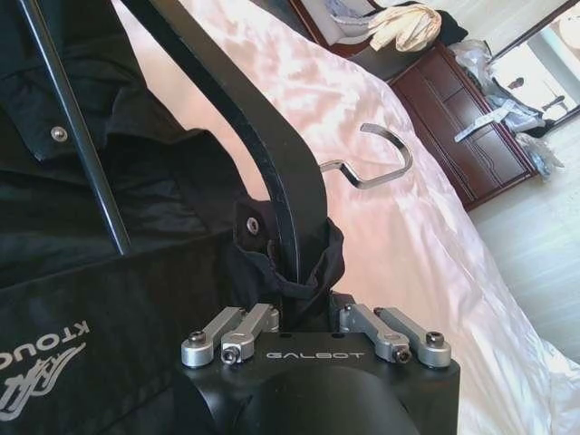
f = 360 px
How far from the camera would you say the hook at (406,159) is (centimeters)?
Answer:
I'd estimate 91.8 cm.
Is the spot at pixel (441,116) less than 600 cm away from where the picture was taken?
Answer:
yes
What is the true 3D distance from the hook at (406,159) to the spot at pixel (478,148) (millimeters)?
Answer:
Around 1896 mm.
